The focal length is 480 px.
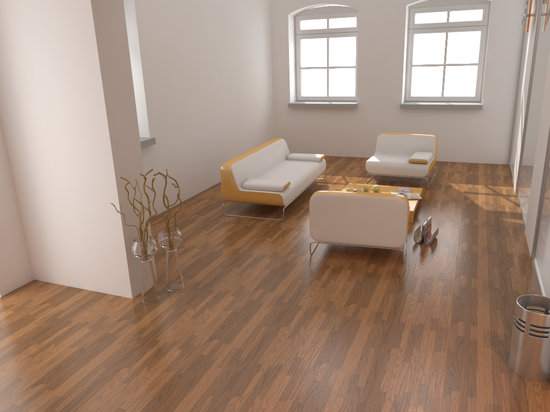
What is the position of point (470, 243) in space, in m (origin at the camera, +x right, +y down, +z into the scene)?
(2.01, 0.38, 4.90)

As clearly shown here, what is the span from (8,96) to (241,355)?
2.79 meters

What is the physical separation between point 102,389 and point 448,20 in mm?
7803

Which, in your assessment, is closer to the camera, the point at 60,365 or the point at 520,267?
the point at 60,365

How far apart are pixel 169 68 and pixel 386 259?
3651mm

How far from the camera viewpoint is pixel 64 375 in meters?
3.07

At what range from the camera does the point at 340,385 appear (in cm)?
288

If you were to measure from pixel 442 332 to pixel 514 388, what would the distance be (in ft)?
2.09

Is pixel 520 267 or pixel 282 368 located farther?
pixel 520 267

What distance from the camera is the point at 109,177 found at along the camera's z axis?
12.2ft

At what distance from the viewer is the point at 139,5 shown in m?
5.46

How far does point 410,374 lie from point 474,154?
6190 millimetres

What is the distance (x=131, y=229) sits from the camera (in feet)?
12.9

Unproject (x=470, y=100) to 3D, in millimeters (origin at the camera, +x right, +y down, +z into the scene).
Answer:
(3413, -1840, 8303)

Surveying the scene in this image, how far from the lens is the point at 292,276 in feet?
14.1

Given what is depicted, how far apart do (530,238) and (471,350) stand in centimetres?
202

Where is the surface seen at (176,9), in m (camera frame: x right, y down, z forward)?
(-1.26, -2.53, 6.13)

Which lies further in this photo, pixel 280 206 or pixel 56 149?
pixel 280 206

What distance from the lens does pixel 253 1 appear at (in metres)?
8.16

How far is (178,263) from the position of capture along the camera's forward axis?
4.08 meters

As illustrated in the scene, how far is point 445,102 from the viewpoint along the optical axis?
8374mm

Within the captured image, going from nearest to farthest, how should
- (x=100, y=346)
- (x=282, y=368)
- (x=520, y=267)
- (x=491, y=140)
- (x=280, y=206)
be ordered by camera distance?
(x=282, y=368) < (x=100, y=346) < (x=520, y=267) < (x=280, y=206) < (x=491, y=140)

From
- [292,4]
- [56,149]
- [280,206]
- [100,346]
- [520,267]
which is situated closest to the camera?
[100,346]
